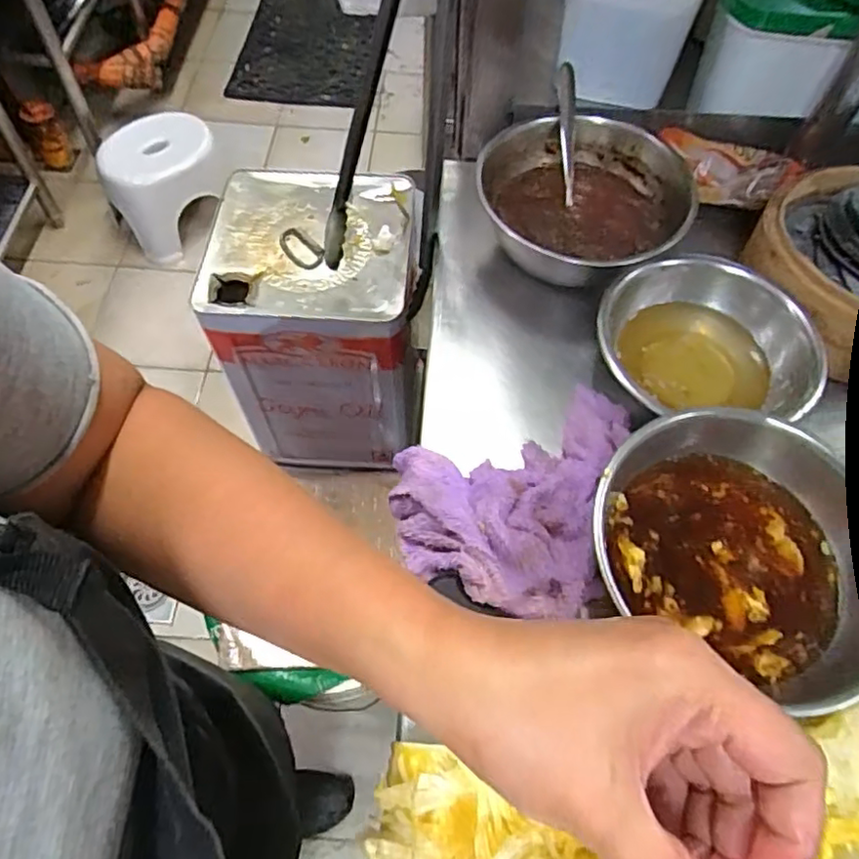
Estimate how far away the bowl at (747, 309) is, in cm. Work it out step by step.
Edge pixels: (596, 338), (820, 338)
Actual size ≈ 16.2 cm
Size in the image = 820 - 596 = 224 px
Focal length ≈ 630 px
Distance = focal length * actual size / size in the image = 630 * 16.2 / 224 = 45.6 cm
